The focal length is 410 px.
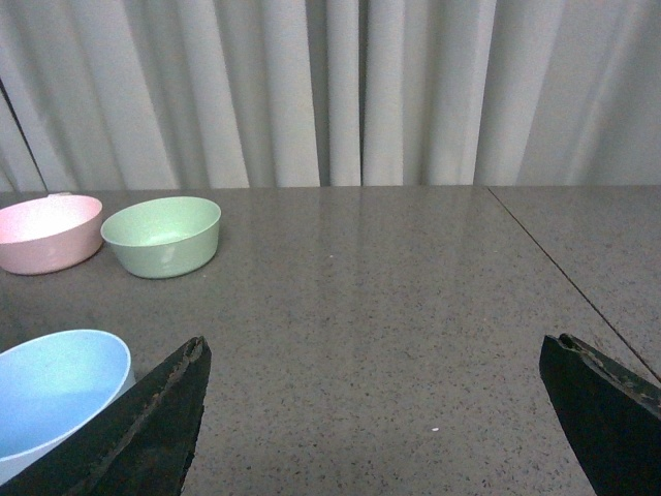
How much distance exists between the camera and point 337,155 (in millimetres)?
621

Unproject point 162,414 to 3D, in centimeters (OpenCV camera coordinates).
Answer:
(-3.1, 3.0, 7.6)

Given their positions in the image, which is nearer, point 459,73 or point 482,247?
point 482,247

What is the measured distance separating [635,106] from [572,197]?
16.6cm

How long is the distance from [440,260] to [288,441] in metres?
0.259

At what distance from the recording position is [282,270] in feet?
1.388

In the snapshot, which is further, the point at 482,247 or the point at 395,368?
the point at 482,247

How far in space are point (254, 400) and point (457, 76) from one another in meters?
0.488

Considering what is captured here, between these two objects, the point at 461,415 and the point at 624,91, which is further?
the point at 624,91

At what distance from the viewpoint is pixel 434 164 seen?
0.628 metres

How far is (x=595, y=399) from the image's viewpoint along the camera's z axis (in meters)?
0.082

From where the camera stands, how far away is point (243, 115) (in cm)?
60.1

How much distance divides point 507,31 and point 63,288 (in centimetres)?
61.0

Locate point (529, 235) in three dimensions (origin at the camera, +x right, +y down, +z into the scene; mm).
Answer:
(236, -21, 488)

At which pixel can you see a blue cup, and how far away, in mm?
(52, 388), 223 mm

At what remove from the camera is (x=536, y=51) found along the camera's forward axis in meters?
0.542

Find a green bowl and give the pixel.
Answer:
(163,236)

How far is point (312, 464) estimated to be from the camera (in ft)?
0.778

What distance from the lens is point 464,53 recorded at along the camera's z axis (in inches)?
21.00

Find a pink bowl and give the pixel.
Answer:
[45,231]
